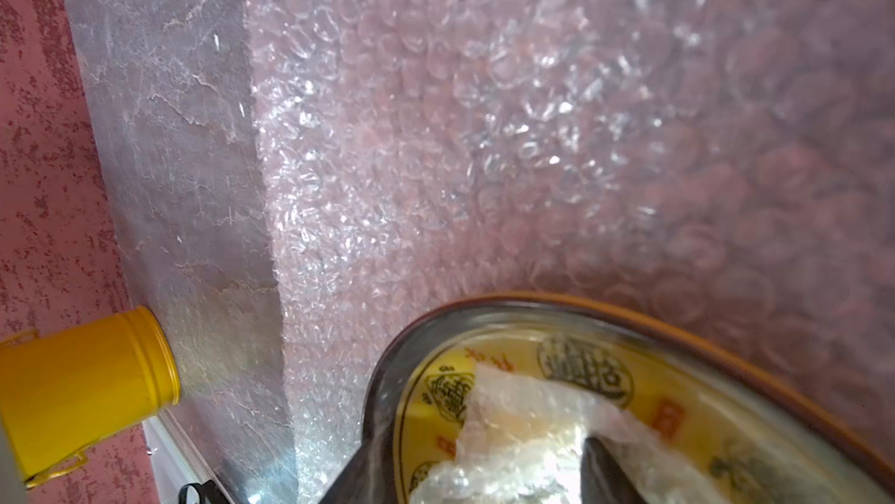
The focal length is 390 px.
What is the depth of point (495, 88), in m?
0.095
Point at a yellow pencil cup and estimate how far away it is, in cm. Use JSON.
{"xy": [69, 386], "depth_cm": 29.2}
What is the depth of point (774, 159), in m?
0.067
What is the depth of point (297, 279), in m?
0.175
